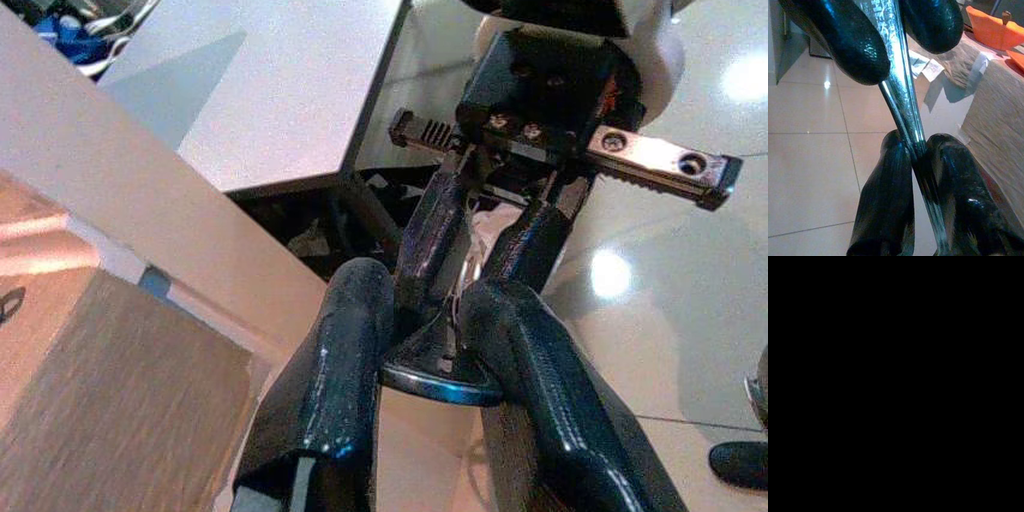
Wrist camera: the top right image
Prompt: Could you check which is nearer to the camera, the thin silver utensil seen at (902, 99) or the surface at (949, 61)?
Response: the thin silver utensil seen at (902, 99)

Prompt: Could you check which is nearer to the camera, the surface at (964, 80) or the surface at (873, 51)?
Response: the surface at (873, 51)

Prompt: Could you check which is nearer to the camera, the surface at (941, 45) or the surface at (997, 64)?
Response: the surface at (941, 45)

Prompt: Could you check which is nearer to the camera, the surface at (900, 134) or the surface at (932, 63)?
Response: the surface at (900, 134)

